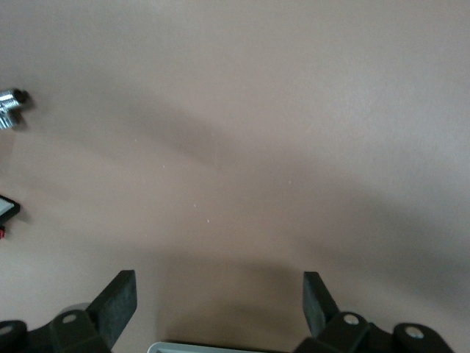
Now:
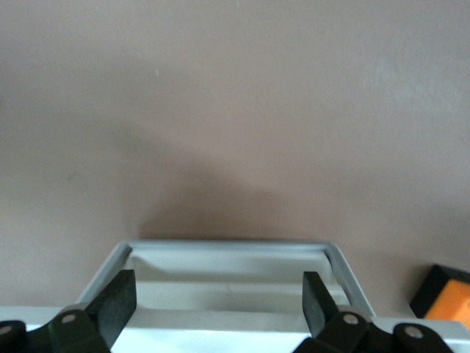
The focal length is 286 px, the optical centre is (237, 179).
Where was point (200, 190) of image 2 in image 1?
[229, 310]
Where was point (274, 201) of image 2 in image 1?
[292, 326]
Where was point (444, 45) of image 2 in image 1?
[453, 234]
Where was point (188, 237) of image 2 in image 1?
[211, 343]
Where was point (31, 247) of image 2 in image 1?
hidden
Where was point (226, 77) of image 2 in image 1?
[269, 233]
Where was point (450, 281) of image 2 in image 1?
out of view
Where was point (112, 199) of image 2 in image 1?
[148, 308]
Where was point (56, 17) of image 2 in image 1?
[126, 168]
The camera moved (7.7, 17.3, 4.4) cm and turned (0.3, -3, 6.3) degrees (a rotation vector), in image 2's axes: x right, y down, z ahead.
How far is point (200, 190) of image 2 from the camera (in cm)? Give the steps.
In image 1: (229, 310)
Lens distortion: small
With the camera's turn undone = (229, 310) rotated by (-0.3, 3, -6.3) degrees = (259, 311)
Disparity in y = 311 - 190 = 121 px
Pixels from centre = 311 - 179 = 132 px
Depth = (focal length · move down - pixels from centre · move ahead) / disparity = (286 · 17.3 - 132 · 4.4) / 121 = (4947.8 - 580.8) / 121 = 4367 / 121 = 36.1 cm
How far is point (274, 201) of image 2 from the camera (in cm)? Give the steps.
In image 1: (292, 326)
Lens distortion: small
With the camera's turn undone = (292, 326) rotated by (-0.3, 3, -6.3) degrees = (324, 322)
Disparity in y = 322 - 201 = 121 px
Pixels from centre = 322 - 179 = 143 px
Depth = (focal length · move down - pixels from centre · move ahead) / disparity = (286 · 17.3 - 143 · 4.4) / 121 = (4947.8 - 629.2) / 121 = 4318.6 / 121 = 35.7 cm
